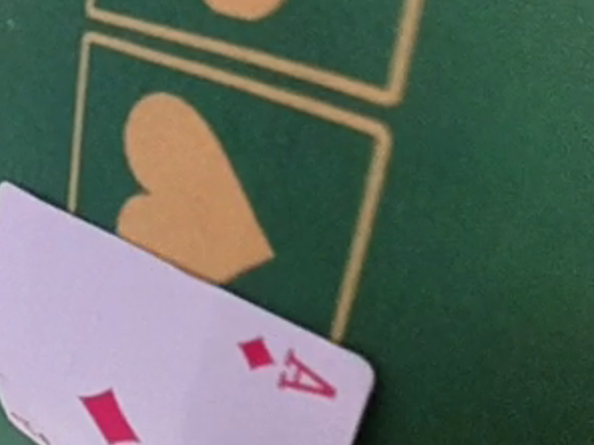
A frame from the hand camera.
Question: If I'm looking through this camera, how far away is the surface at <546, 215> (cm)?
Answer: Around 6.8 centimetres.

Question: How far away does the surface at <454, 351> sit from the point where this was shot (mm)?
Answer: Around 78 millimetres.

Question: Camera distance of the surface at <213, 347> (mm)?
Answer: Around 100 millimetres.

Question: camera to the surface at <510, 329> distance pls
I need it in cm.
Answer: Around 7.3 centimetres.

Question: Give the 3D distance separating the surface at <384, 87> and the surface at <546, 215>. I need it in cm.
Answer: Around 2.3 centimetres.

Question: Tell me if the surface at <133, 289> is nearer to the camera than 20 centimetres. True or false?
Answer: True.

